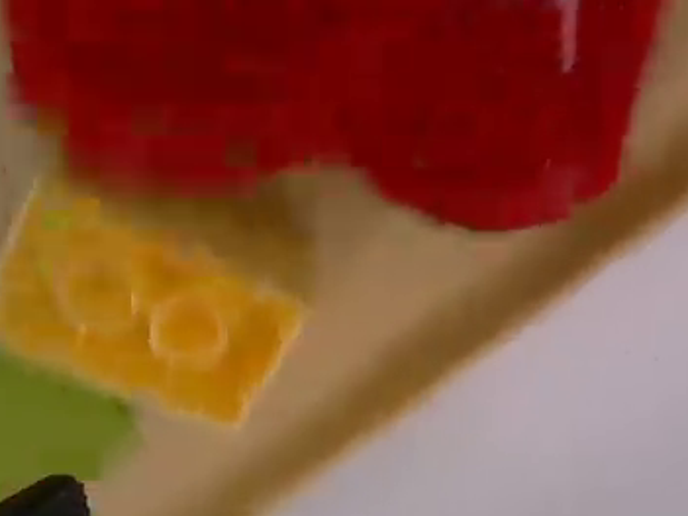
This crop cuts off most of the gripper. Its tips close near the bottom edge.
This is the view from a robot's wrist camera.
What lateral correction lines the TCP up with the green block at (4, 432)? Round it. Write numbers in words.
Eight centimetres to the left.

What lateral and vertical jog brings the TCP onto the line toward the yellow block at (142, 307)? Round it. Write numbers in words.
Six centimetres to the left, zero centimetres up.

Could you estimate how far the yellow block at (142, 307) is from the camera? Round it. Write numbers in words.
Thirteen centimetres.

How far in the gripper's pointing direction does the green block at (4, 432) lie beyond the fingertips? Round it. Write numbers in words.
Four centimetres.

